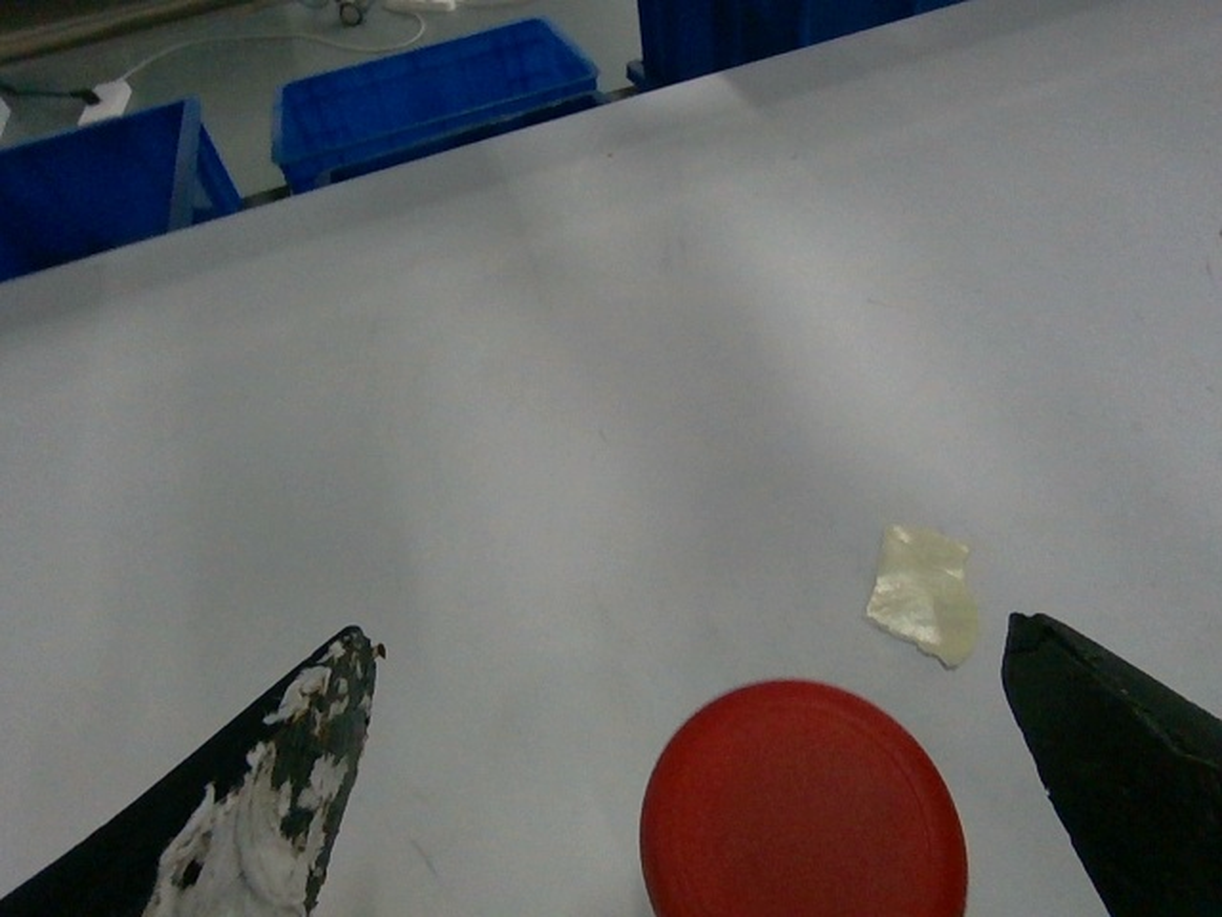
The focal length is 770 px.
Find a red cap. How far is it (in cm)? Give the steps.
Pixel: (795, 803)
Endpoints: (644, 798), (949, 798)
Size in pixels = 949 - 644 = 305 px
Actual size ~ 3.6 cm
Depth = focal length * actual size / size in pixels = 770 * 3.6 / 305 = 9.1 cm
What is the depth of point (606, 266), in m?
0.263
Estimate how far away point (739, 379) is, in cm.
22.9
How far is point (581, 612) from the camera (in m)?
0.189
